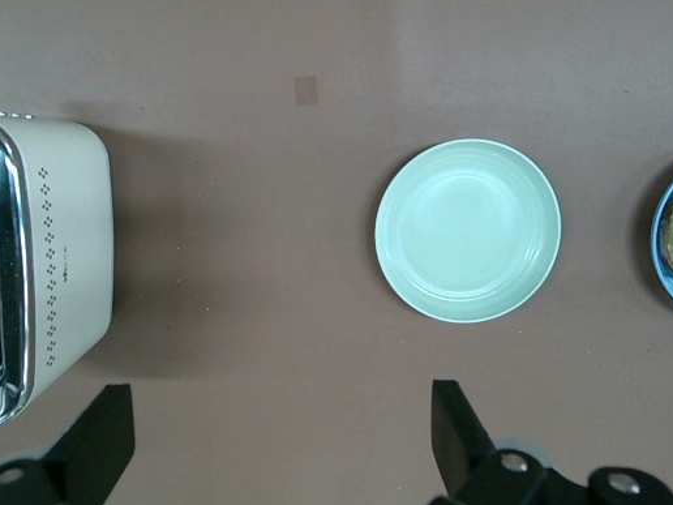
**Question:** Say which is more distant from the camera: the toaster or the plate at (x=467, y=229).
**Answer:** The plate is more distant.

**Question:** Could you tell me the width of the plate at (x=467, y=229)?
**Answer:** About 20 centimetres across.

